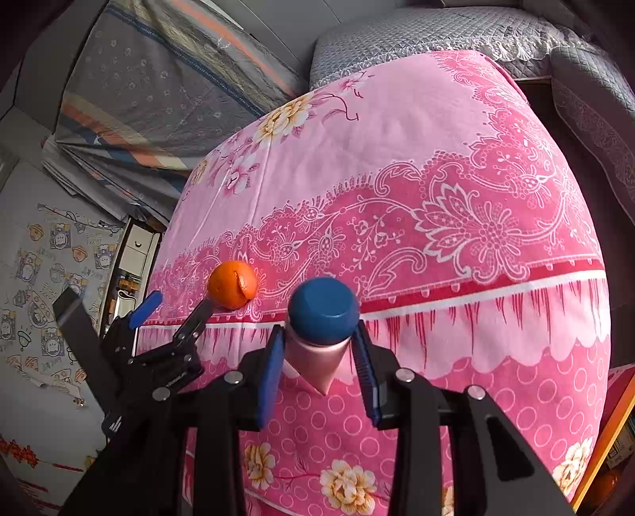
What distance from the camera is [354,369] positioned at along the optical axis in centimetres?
16.6

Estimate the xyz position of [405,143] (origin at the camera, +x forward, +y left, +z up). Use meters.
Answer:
(0.202, -0.085, 0.122)

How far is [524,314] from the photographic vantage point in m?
0.107

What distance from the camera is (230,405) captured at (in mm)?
62

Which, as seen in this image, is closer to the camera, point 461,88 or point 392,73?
point 461,88

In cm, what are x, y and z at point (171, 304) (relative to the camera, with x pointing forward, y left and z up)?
(36.4, 25.2, -5.9)

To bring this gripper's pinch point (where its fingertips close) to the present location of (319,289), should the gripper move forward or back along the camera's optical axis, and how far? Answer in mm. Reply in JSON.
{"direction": "back", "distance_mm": 24}

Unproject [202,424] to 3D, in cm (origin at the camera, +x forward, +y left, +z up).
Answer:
(5.1, 3.1, -4.2)

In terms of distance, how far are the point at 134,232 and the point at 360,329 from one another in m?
2.644

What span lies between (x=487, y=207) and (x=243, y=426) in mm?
189

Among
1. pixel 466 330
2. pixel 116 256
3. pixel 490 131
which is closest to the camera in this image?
pixel 466 330

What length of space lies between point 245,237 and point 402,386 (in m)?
0.264

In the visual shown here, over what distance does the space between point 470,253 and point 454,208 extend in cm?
3.8

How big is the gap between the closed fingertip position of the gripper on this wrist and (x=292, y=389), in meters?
0.089

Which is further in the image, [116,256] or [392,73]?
[116,256]

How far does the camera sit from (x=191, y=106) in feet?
3.353

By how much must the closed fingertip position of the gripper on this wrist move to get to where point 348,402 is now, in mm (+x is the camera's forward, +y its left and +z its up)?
(28, -21, -59)

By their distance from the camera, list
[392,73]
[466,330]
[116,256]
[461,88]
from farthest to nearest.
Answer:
[116,256]
[392,73]
[461,88]
[466,330]

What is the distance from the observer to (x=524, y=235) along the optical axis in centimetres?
11.9

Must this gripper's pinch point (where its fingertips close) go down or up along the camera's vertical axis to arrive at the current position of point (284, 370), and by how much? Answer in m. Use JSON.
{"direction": "down", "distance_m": 0.051}

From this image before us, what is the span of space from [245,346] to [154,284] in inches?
13.42

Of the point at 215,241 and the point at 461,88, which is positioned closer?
the point at 461,88

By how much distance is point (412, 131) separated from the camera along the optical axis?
202 mm

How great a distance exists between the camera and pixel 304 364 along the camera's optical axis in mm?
121

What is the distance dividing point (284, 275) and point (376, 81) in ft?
0.992

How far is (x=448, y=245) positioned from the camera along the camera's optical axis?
15.2 cm

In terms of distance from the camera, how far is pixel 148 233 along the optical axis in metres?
2.066
